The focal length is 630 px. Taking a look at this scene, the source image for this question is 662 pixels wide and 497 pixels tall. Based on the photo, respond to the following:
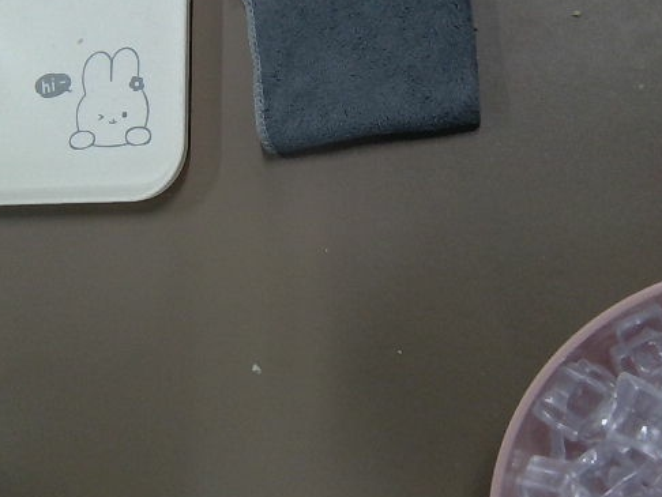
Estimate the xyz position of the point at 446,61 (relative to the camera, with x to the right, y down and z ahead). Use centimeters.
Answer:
(6.0, -9.8, 32.7)

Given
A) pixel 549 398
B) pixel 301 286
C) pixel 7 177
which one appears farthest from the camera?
pixel 7 177

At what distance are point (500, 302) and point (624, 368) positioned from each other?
0.081m

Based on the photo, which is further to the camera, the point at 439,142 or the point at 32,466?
the point at 32,466

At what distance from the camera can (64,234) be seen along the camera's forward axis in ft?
1.327

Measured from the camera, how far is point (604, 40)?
314 millimetres

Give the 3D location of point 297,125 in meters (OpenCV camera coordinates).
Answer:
(-0.018, -0.068, 0.346)

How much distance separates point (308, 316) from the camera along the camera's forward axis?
356mm

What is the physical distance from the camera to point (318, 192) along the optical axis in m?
0.356

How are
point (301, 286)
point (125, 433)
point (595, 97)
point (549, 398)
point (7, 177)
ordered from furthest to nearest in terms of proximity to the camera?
point (7, 177) > point (125, 433) > point (301, 286) > point (595, 97) > point (549, 398)

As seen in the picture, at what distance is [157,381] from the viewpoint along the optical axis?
383mm

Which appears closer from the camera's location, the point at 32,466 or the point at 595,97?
the point at 595,97

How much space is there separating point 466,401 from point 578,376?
0.311ft

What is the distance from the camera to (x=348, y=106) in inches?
13.36

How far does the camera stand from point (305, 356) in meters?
0.356

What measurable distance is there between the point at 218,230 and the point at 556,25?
217 millimetres

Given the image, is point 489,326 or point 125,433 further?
point 125,433

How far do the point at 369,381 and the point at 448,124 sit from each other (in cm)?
14.4

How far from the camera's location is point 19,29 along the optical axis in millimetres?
418

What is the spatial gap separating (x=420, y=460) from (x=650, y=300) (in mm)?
159

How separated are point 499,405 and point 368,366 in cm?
7.0

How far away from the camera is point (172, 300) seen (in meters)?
0.381

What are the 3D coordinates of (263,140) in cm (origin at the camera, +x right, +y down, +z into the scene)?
(-3.8, -6.1, 35.1)
